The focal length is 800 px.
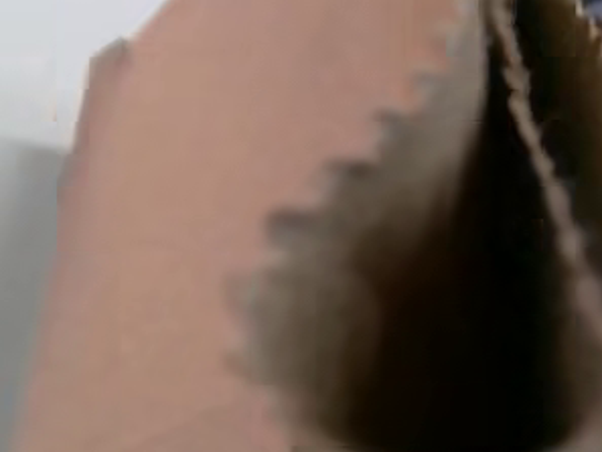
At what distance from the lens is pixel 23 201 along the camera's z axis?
0.23 meters

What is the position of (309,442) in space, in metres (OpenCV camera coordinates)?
(0.001, 0.015, 0.055)

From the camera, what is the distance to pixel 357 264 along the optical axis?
5.9 cm

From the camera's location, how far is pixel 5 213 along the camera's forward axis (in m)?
0.22

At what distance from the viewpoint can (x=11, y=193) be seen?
9.00 inches

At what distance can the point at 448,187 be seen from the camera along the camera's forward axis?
0.06 m

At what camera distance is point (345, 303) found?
0.197 feet

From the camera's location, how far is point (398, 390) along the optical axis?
0.07 metres

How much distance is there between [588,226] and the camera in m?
0.06

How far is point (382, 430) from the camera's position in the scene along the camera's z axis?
0.215ft

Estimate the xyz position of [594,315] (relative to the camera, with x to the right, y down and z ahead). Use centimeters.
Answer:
(2.1, 0.6, 5.4)
